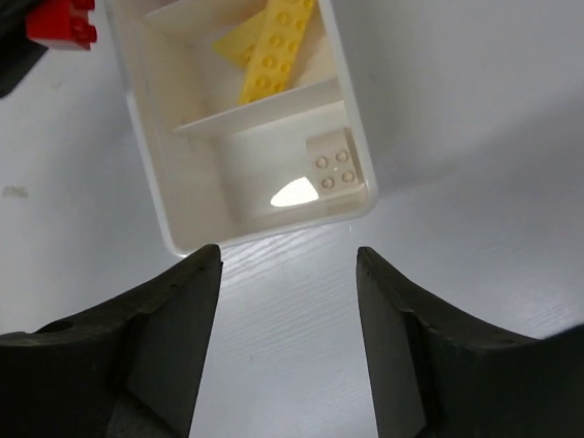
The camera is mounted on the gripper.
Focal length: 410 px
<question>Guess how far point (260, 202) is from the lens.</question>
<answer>roughly 346 millimetres</answer>
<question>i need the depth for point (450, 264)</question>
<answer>roughly 313 millimetres</answer>
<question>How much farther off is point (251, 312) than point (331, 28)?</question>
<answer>roughly 120 millimetres</answer>
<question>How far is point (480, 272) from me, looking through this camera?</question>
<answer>roughly 308 millimetres</answer>
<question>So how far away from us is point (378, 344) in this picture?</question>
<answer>roughly 107 millimetres</answer>
